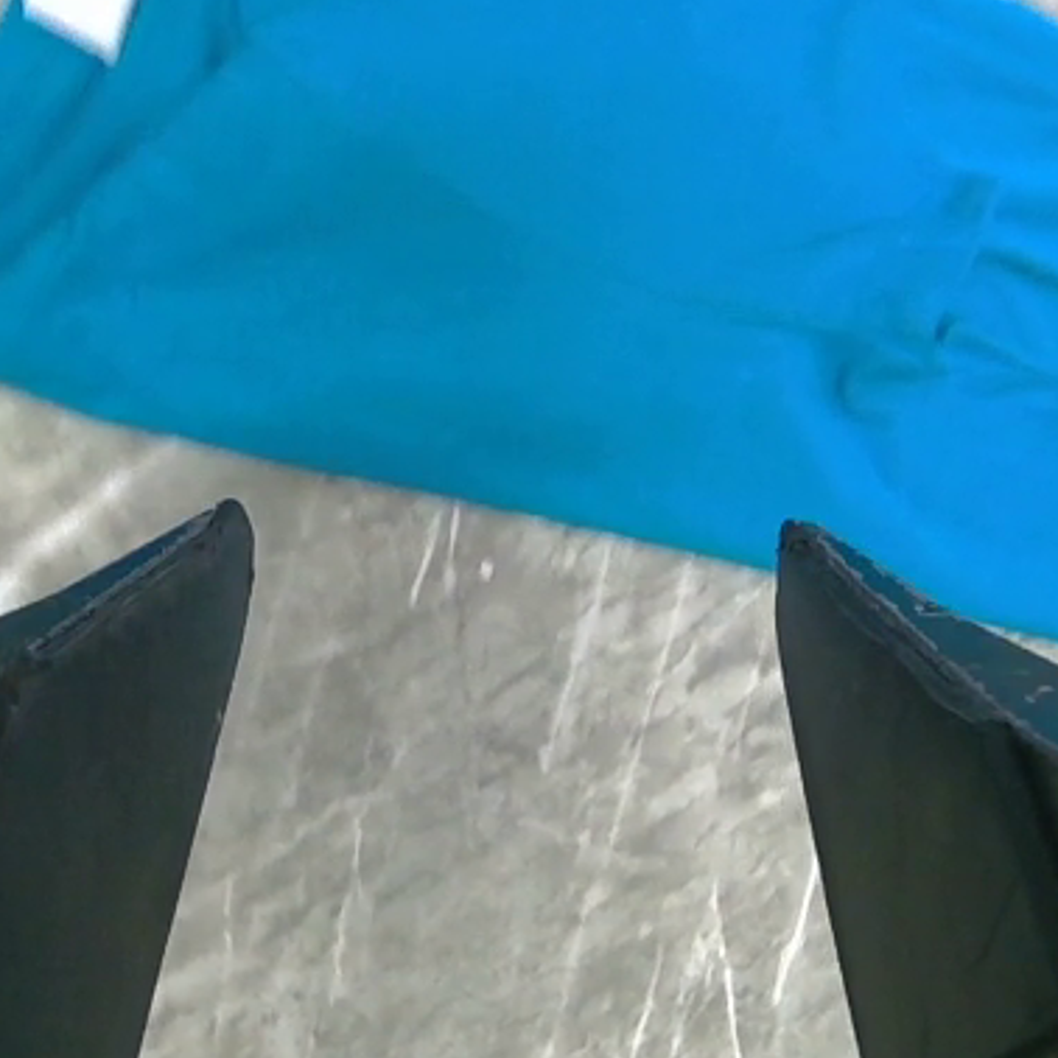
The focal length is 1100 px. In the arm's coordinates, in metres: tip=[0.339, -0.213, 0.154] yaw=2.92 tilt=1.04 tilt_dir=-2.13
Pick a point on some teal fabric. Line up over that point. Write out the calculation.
Teal fabric: pixel (541, 163)
Spot straight below the gripper: (256, 515)
Gap right in the image ≈ 0.071 m
Gap up in the image ≈ 0.096 m
Image right, in the arm's axes = (cos(yaw), sin(yaw)) = (cos(2.92), sin(2.92)) = (-0.976, 0.220)
Image up, in the arm's axes = (-sin(yaw), cos(yaw)) = (-0.220, -0.976)
Move = gap right · image right + gap up · image up = 0.071 · (-0.976, 0.220) + 0.096 · (-0.220, -0.976) = (-0.090, -0.078) m
Target = tip + move = (0.339, -0.213) + (-0.090, -0.078) = (0.249, -0.291) m
Distance to move = √((-0.090)² + (-0.078)²) = 0.119 m
Lined up to begin with (within 0.02 m)? 0.119 ≥ 0.02, so no
